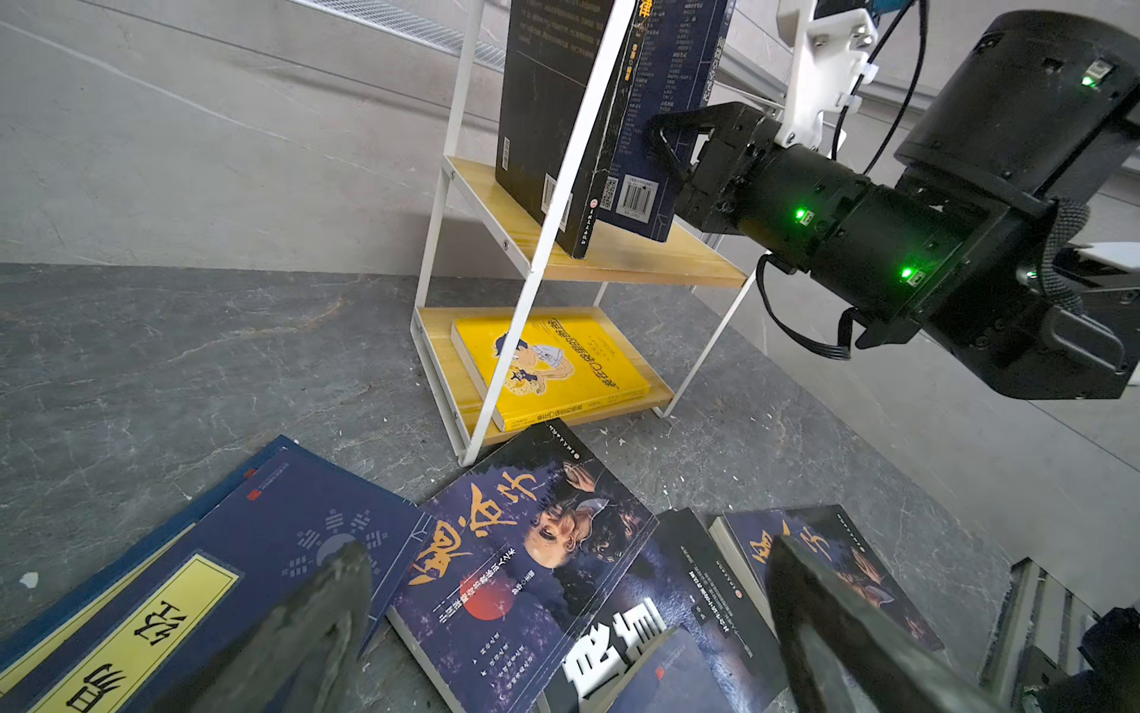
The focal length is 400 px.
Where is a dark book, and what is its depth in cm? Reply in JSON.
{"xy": [544, 530], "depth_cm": 33.0}
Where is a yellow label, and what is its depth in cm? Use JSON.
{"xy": [101, 684], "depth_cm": 19.9}
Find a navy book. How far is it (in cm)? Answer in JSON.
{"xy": [303, 506], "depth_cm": 28.2}
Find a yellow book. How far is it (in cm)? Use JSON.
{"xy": [572, 372], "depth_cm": 46.7}
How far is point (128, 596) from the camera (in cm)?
22.5
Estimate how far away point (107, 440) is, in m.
0.30
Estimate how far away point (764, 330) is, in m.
0.91
